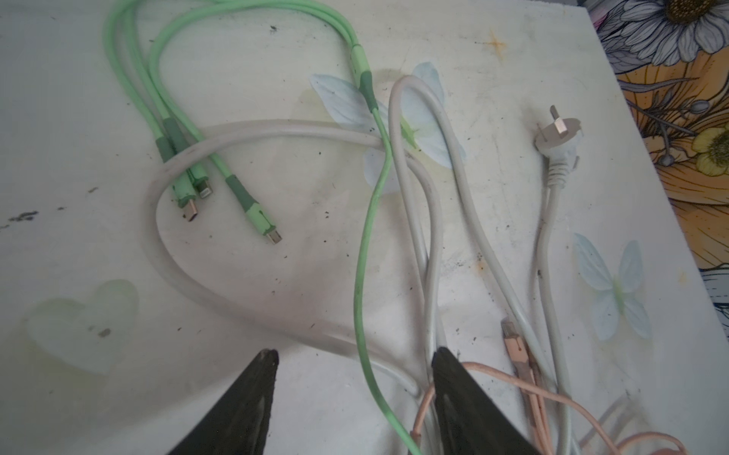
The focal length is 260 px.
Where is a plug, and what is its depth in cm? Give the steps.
Position in the image: (558, 138)
Endpoints: (535, 138), (577, 158)
Apparent size = sqrt((577 - 535)^2 + (158 - 138)^2) = 47 px
Actual size ≈ 3.7 cm
Depth = focal length * actual size / apparent size = 260 * 3.7 / 47 = 20.5 cm
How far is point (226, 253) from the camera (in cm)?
12.4
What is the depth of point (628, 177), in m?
0.278
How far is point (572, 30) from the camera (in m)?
0.299
